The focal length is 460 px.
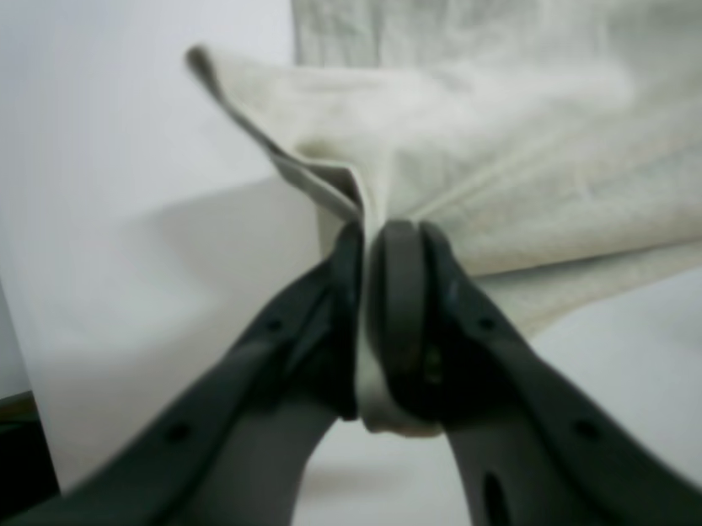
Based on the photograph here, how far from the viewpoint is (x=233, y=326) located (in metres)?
0.260

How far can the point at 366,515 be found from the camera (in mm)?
223

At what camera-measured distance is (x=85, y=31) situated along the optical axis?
12.06 inches

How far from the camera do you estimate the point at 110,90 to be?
11.73 inches

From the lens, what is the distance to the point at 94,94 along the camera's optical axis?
1.003 ft

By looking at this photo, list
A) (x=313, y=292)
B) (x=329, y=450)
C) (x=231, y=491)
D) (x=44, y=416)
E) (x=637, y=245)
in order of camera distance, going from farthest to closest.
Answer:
(x=44, y=416), (x=329, y=450), (x=637, y=245), (x=313, y=292), (x=231, y=491)

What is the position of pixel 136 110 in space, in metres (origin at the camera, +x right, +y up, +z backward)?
(-0.128, 0.091, -0.288)

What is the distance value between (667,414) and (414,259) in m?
0.128

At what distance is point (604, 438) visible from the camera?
0.190 ft

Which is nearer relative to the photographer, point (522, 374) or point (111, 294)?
point (522, 374)

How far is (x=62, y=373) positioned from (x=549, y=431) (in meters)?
0.373

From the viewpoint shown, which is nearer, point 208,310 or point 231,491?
point 231,491

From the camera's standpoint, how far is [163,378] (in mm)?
295

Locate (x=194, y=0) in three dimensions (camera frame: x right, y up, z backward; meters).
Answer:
(-0.084, 0.143, -0.261)

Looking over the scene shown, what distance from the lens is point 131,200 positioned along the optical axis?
11.63 inches

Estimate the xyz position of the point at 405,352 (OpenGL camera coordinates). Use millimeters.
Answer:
(12, -19, -94)

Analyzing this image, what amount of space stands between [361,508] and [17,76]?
1.204ft

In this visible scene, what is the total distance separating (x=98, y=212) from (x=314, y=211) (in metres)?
0.170

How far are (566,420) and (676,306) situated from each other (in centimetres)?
12.5

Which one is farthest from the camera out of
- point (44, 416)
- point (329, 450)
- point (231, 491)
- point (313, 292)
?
point (44, 416)

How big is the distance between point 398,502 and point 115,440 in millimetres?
216

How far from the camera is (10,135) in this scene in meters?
0.349

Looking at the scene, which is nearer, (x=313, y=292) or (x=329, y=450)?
(x=313, y=292)
